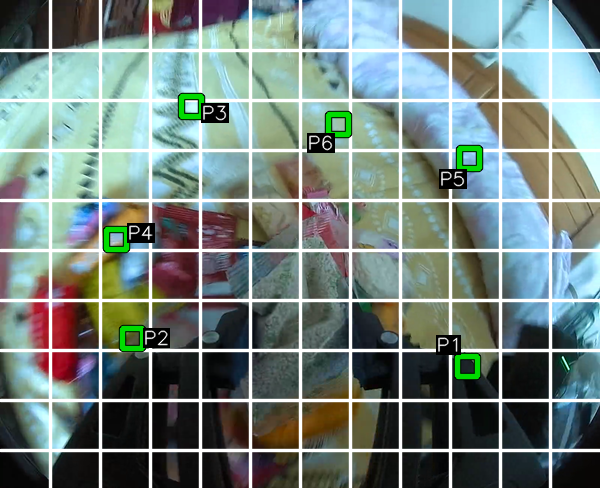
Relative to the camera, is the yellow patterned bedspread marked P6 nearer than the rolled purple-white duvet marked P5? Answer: no
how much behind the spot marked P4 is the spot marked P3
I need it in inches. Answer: 7.1 inches
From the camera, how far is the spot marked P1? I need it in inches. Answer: 2.1 inches
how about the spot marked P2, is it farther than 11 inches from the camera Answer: no
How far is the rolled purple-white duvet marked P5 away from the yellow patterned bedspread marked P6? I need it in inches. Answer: 11.1 inches
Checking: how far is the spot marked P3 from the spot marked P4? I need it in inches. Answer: 11.9 inches
